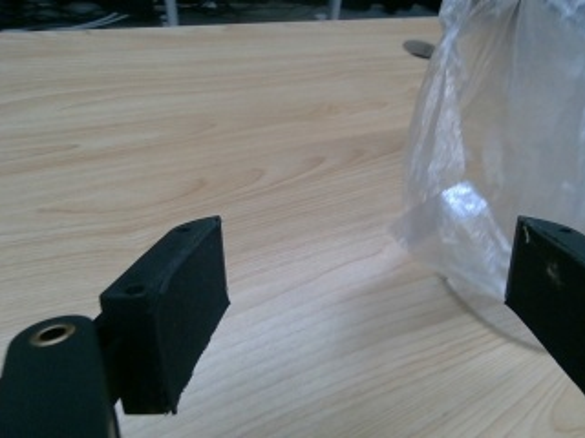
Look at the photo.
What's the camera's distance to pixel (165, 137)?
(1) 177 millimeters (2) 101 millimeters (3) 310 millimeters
3
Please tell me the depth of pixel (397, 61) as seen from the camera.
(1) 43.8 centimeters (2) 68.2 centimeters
1
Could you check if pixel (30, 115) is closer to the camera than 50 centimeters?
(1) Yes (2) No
1
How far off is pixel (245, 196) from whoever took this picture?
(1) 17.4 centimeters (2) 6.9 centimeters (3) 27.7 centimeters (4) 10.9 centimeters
3
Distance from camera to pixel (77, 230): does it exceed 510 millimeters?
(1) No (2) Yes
1
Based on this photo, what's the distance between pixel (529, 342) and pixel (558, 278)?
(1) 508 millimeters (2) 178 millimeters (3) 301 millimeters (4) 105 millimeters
2
